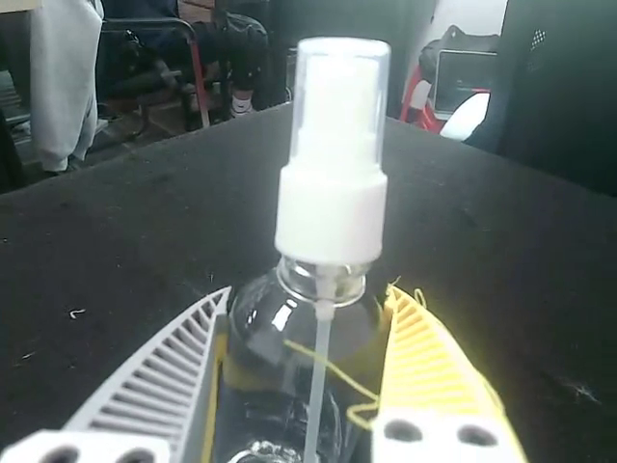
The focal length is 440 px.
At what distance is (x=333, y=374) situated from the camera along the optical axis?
10.5 centimetres

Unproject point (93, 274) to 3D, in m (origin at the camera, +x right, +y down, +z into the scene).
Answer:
(-0.123, 0.030, 0.266)

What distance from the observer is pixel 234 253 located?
0.927ft

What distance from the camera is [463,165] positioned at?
0.402 m

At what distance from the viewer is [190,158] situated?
1.287ft

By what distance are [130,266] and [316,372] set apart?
0.650ft

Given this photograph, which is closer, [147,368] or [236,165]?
[147,368]

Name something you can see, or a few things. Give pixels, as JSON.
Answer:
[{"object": "clear bottle", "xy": [300, 339]}]

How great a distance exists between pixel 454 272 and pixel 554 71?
0.303 meters

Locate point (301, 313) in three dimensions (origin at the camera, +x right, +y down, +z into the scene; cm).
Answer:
(0.1, 2.1, 10.4)

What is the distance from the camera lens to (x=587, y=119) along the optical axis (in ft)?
1.466

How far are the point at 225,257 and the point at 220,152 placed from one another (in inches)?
6.07

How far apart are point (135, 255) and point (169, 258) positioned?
0.023 metres

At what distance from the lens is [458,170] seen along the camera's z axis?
0.394 meters

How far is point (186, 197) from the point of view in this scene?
1.103ft

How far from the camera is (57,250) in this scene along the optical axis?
0.285 meters

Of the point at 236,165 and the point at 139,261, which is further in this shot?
the point at 236,165

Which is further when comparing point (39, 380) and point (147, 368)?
point (39, 380)
